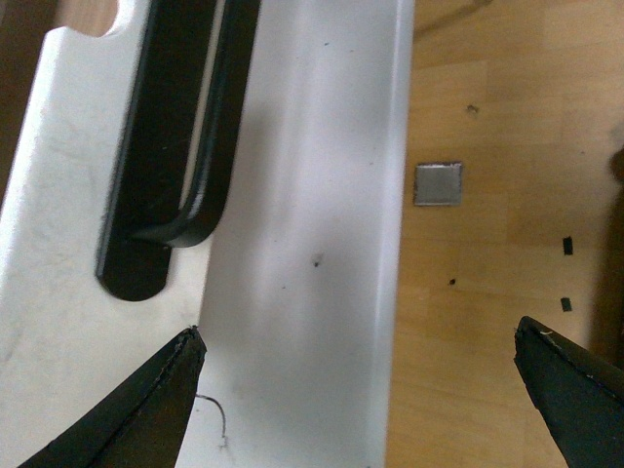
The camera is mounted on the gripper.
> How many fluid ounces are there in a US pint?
16 fluid ounces
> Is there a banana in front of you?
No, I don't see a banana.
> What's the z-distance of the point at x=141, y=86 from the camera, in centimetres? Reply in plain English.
About 13.6 centimeters from the camera.
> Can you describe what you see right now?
I see a white object with a black handle close up on the left, a wooden surface with a few small pieces on it to the right, and the dark tips of my gripper at the bottom.
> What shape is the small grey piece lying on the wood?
The small grey piece looks square.
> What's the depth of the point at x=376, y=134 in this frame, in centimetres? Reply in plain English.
28.6 centimeters, roughly.
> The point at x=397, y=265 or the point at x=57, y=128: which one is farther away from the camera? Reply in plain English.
The farther one is the point at x=397, y=265.
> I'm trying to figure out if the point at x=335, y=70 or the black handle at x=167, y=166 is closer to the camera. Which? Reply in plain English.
The black handle at x=167, y=166 is closer.
